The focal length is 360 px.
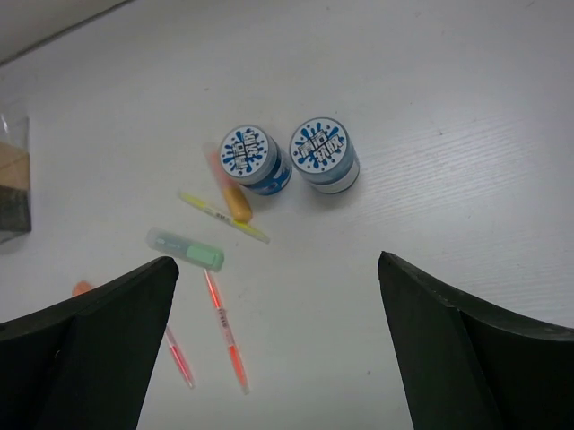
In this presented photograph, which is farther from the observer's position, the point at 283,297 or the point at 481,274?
the point at 283,297

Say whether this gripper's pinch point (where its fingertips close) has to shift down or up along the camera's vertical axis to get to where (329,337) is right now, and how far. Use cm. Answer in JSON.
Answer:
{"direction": "down", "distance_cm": 11.1}

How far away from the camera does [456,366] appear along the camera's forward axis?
3.18 inches

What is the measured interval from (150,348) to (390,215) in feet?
1.035

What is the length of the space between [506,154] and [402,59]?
0.164 metres

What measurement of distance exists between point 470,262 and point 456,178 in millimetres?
90

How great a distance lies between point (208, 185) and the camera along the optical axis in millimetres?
473

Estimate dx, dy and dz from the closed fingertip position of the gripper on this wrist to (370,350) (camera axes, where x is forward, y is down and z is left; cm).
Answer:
(21.8, 12.0, -9.1)

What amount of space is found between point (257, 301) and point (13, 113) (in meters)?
0.597

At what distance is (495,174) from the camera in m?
0.364

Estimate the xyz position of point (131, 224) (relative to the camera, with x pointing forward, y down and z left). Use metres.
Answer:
(0.503, 0.010, 0.224)

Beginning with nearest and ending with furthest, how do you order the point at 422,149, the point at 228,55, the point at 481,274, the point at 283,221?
the point at 481,274
the point at 422,149
the point at 283,221
the point at 228,55

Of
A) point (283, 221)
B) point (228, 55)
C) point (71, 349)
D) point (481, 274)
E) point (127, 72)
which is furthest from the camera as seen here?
point (127, 72)

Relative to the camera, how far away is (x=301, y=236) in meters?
0.417

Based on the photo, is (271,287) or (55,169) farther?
(55,169)

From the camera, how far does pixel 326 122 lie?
0.361 metres

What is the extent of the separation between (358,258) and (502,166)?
17.7 cm

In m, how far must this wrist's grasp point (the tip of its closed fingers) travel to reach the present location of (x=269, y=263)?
0.277

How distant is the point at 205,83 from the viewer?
20.15 inches

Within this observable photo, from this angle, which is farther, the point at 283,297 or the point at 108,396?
the point at 283,297

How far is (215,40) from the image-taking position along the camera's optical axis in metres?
0.523

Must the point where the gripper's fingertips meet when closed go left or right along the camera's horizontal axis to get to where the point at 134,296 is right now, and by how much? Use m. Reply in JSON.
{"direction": "left", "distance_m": 0.043}

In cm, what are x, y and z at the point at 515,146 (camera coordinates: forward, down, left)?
(36.3, -7.4, -23.5)

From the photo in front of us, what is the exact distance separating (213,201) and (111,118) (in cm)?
24.8

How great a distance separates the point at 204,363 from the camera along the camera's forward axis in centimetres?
42.4

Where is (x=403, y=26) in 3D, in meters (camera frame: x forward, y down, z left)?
(0.431, -0.235, -0.141)

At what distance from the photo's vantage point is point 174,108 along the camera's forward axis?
1.709 ft
